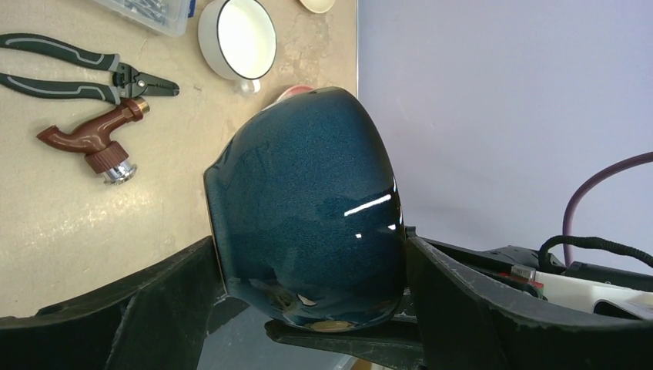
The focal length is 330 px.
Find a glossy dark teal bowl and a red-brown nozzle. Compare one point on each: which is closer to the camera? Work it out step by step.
Glossy dark teal bowl: at (303, 196), depth ≈ 11.7 cm
Red-brown nozzle: at (89, 142), depth ≈ 34.7 cm
Depths: 11.7 < 34.7
Closer: glossy dark teal bowl
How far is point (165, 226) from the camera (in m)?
0.461
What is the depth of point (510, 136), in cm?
68.7
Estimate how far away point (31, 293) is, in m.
0.349
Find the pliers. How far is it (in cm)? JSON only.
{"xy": [135, 84], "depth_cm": 38.7}
